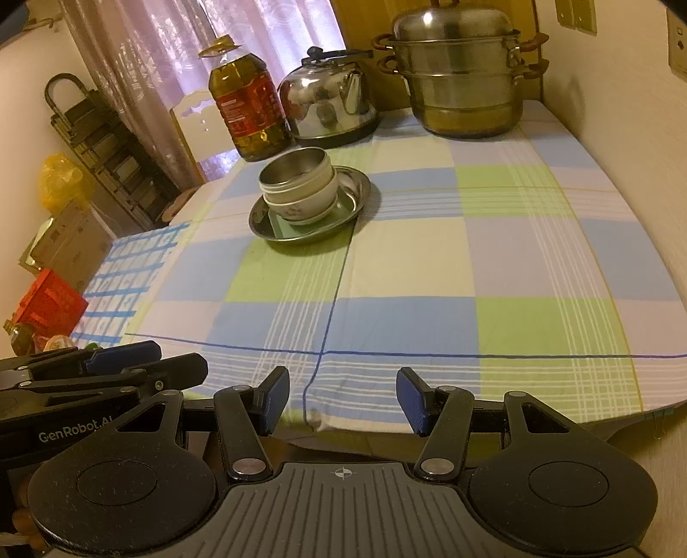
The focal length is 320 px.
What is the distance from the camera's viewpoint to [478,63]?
0.43 m

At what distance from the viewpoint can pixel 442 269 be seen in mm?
383

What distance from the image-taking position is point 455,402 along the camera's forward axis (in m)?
0.09

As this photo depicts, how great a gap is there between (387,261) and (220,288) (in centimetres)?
26.4

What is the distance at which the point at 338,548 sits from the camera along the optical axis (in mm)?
37

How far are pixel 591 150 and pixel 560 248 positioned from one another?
333 mm

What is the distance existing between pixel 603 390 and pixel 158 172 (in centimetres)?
276.6

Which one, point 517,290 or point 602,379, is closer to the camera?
point 602,379

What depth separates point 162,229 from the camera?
1355mm

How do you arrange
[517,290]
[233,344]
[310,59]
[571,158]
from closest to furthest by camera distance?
[517,290], [233,344], [571,158], [310,59]

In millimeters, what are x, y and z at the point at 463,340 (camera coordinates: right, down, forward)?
(126, 45, 316)

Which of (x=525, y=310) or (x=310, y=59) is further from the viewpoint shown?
(x=310, y=59)

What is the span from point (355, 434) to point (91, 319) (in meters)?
1.39

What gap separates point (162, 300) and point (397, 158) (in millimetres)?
523

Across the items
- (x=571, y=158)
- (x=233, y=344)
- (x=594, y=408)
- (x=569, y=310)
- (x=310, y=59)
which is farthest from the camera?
(x=310, y=59)

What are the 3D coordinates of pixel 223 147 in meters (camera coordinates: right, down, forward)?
(-0.649, -0.822, 1.546)

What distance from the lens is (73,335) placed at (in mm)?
1091

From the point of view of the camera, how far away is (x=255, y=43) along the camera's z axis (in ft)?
4.28

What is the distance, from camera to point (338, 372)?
33.7 cm

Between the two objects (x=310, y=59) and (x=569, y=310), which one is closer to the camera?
(x=569, y=310)

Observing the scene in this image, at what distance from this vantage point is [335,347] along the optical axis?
1.182 ft

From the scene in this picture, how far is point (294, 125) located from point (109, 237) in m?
1.67

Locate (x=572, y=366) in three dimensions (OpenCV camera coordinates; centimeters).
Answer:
(22.9, 6.9, 25.5)
